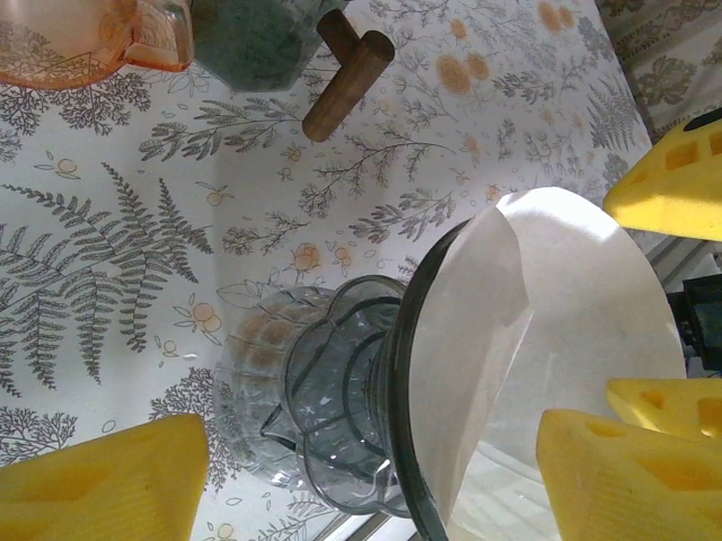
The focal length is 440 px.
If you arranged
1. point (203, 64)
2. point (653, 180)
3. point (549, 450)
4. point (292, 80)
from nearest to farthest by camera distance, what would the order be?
point (549, 450) < point (653, 180) < point (203, 64) < point (292, 80)

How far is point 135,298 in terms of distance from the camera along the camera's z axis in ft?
0.738

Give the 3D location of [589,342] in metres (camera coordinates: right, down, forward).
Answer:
(0.078, 0.025, 0.152)

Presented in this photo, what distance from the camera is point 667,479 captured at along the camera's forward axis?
71 mm

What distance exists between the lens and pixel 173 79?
0.258 meters

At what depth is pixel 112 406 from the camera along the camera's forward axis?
0.691 ft

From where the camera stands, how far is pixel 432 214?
34.9 centimetres

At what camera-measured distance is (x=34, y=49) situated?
0.728ft

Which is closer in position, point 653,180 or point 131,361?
point 653,180

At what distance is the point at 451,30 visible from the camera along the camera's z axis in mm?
410

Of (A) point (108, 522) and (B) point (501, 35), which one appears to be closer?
(A) point (108, 522)

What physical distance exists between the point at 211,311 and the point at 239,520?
0.112 metres

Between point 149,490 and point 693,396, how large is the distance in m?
0.126

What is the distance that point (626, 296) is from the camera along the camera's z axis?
0.142 meters

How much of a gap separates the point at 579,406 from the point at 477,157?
0.284 m

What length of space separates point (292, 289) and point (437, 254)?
0.179 metres

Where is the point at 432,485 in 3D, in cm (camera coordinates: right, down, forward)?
(1.4, 4.5, 9.3)
